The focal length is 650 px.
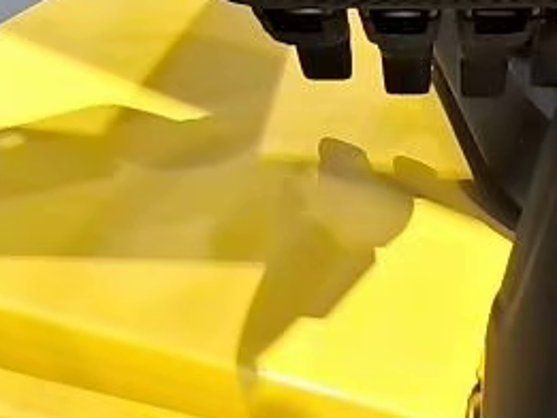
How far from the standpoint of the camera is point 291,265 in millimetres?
152

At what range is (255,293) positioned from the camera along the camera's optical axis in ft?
0.47

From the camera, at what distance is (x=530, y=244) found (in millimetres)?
70

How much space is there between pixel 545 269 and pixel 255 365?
0.07m

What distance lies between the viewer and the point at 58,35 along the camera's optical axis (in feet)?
0.64

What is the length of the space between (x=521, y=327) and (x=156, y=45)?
0.526ft

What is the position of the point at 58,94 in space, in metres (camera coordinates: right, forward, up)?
(-0.052, 0.177, 0.029)

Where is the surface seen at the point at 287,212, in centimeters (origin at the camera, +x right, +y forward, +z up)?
(0.2, 16.6, -0.1)

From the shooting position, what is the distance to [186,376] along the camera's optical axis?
12.7 cm

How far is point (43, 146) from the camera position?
6.34 inches

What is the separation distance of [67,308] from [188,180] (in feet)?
0.15

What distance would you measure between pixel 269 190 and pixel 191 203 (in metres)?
0.02

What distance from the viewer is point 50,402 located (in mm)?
127

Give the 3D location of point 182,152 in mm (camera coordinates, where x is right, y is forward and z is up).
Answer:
(-23, 173, 15)

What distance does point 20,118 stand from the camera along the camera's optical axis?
166 millimetres

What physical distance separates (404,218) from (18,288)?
0.290 feet

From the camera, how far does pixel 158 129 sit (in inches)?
7.00
